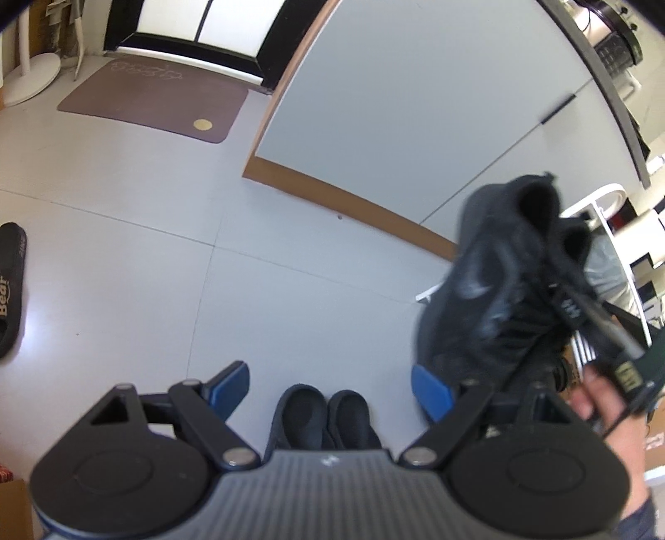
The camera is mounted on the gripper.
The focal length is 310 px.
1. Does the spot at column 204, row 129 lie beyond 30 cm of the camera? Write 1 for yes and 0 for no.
1
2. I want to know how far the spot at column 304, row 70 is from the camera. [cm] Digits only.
45.9
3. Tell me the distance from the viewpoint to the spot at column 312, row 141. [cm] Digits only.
61.3
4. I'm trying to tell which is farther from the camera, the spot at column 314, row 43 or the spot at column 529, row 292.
spot at column 314, row 43
